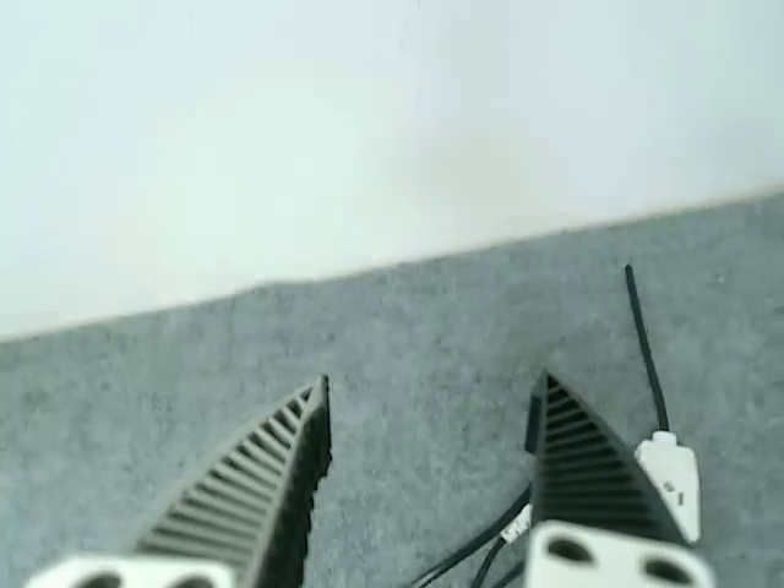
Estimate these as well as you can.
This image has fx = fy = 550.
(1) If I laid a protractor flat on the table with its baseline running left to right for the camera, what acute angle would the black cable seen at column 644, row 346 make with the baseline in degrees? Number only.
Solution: 87
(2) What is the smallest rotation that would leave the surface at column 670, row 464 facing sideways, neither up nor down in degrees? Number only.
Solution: 87
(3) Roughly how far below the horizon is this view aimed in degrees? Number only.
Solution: 55
